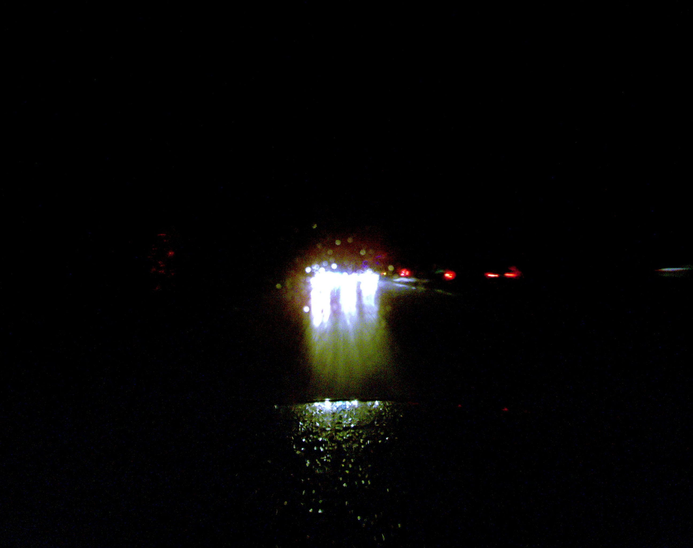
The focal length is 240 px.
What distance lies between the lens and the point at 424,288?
72.6ft

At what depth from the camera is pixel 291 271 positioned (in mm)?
45805

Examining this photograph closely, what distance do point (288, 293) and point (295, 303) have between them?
8.01 metres

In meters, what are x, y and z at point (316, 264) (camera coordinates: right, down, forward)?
(-8.39, -3.19, 65.55)

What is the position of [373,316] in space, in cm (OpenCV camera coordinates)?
(99, 158, 953)

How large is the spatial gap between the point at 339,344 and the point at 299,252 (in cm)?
4354

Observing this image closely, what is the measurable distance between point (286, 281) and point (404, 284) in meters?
18.8

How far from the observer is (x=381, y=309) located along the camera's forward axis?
451 inches

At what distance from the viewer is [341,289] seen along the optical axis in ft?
90.4

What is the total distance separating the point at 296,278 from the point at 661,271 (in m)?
46.8

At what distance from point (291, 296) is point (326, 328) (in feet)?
44.1

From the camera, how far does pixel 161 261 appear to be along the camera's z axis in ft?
52.3

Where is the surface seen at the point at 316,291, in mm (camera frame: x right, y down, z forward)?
(-3320, 1520, 25404)

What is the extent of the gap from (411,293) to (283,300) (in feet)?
31.5

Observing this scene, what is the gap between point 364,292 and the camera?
21470 millimetres

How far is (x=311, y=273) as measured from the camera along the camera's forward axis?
69.5 m

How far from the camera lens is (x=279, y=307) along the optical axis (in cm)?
1336

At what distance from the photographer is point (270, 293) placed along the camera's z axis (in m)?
24.4
